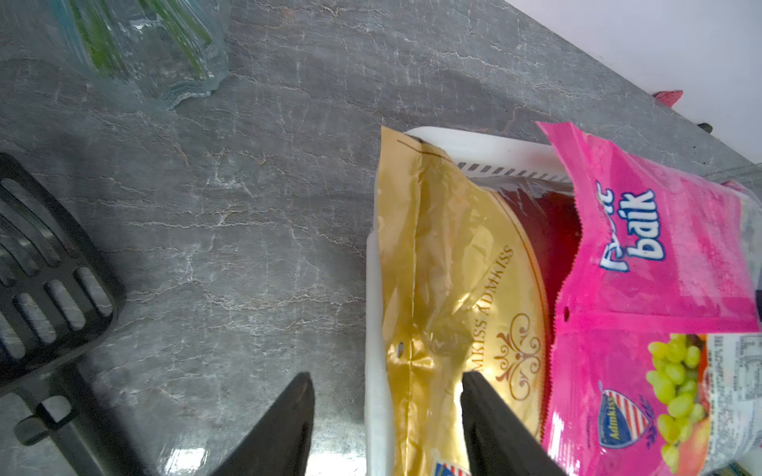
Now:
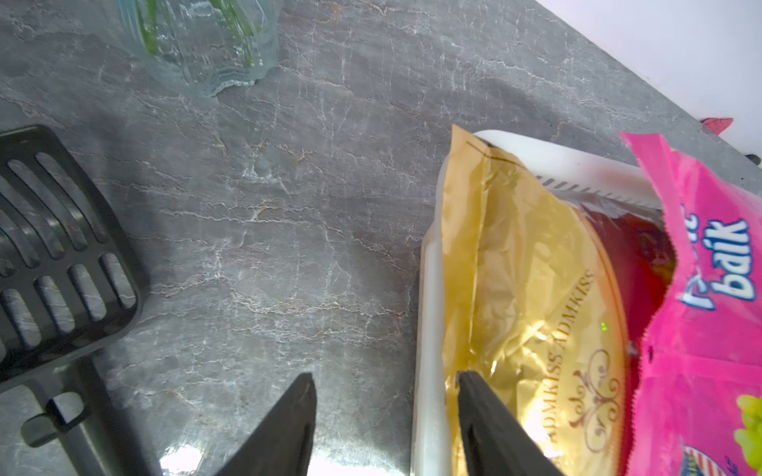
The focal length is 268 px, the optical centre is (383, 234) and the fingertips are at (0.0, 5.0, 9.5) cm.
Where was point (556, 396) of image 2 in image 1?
[482, 356]
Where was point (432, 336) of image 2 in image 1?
[373, 315]
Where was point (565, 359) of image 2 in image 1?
[489, 324]
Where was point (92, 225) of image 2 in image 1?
[63, 242]
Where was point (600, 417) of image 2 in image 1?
[523, 370]
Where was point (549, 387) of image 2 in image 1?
[476, 349]
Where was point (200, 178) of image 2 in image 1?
[165, 189]
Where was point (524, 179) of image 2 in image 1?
[449, 171]
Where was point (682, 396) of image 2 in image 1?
[598, 347]
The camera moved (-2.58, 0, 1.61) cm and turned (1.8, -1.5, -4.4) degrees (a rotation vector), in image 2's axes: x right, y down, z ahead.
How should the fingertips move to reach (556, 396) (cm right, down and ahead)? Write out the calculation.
In image 1: (482, 356)
Lens distortion: small
Without the rotation = (482, 356) rotated by (-1.8, 1.5, 4.4) degrees = (481, 375)
Shift in x = 481 - 556 = -75 px
Pixels from centre = 481 - 383 = 98 px
Depth = (focal length × move right - pixels from centre × move ahead) / shift = (268 × (-2.58) - 98 × 1.61) / (-75) = (-691.44 - 157.78) / (-75) = -849.22 / (-75) = 11.3 cm
Right of the camera ≈ 7.3 cm
Down from the camera ≈ 6.4 cm
Offset = (right, down, depth) - fingertips = (7.3, 6.4, 11.3) - (0.0, 5.0, 9.5) = (7.3, 1.4, 1.8) cm
Would the fingertips close on that exact spot? no
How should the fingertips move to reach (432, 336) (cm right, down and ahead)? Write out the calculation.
In image 1: (373, 315)
Lens distortion: small
Without the rotation = (373, 315) rotated by (-1.8, 1.5, 4.4) degrees = (373, 323)
Shift in x = 373 - 432 = -59 px
Pixels from centre = 373 - 383 = -10 px
Depth = (focal length × move right - pixels from centre × move ahead) / shift = (268 × (-2.58) - (-10) × 1.61) / (-59) = (-691.44 - (-16.1)) / (-59) = -675.34 / (-59) = 11.4 cm
Right of the camera ≈ 2.1 cm
Down from the camera ≈ 4.1 cm
Offset = (right, down, depth) - fingertips = (2.1, 4.1, 11.4) - (0.0, 5.0, 9.5) = (2.1, -0.9, 1.9) cm
Would the fingertips close on that exact spot? no
